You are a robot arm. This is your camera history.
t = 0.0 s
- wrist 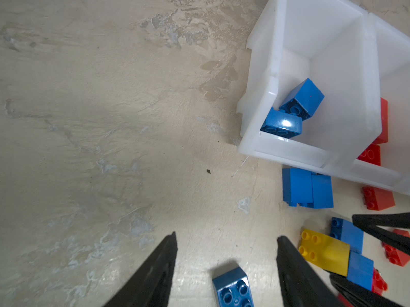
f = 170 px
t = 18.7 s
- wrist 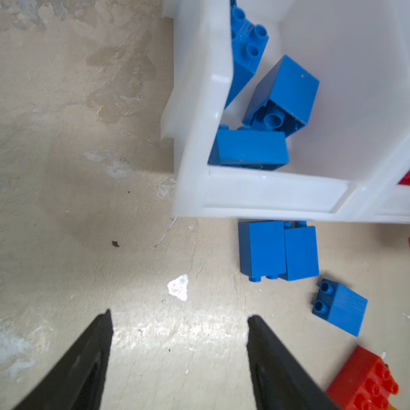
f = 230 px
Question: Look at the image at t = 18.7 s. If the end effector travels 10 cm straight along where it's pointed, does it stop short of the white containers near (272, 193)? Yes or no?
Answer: No

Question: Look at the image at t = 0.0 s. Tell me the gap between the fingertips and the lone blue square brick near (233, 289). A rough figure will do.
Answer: 10 cm

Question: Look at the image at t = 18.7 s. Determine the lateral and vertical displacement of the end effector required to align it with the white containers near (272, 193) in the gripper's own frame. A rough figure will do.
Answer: 5 cm to the right; 3 cm up

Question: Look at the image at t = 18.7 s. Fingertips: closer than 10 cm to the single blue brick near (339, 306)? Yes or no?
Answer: No

